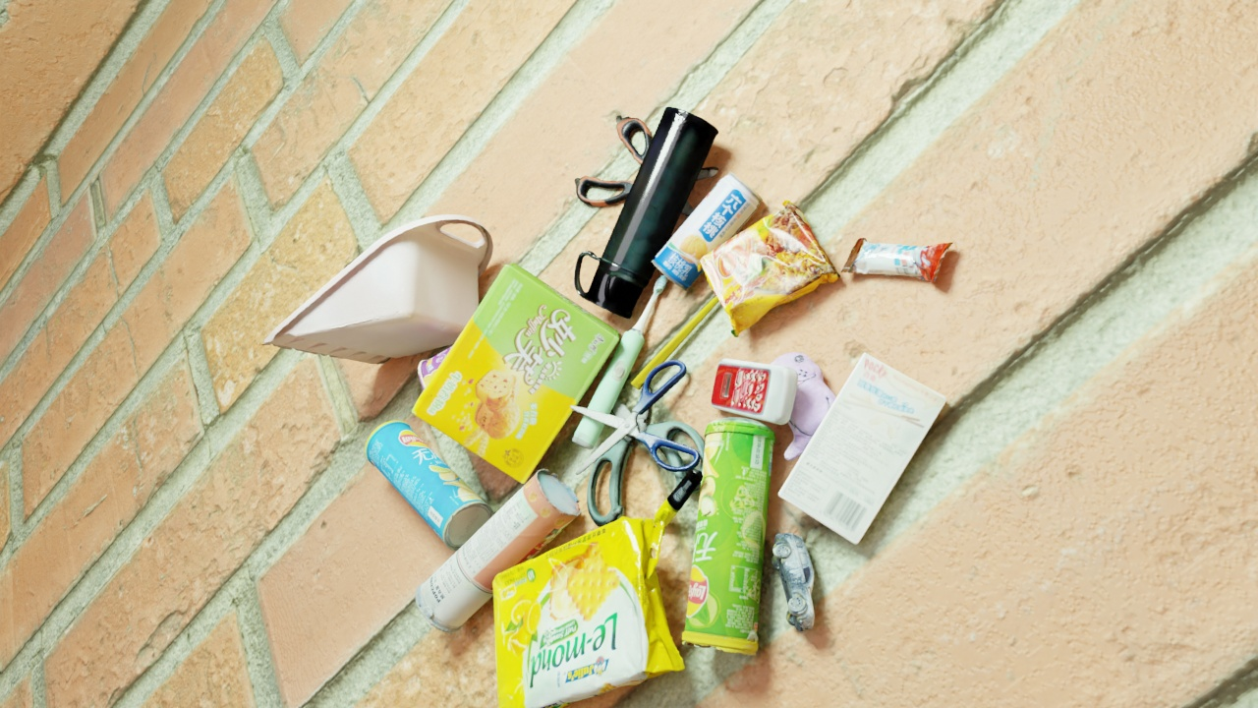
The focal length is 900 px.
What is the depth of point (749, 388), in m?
0.893
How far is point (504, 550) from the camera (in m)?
1.006
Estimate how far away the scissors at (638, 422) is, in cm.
98.2
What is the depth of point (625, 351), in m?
1.028
